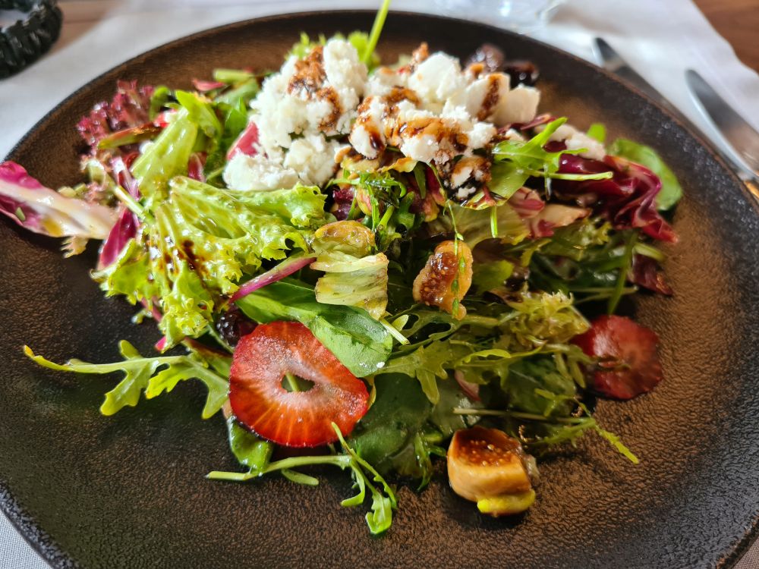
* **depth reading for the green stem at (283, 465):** 8 inches
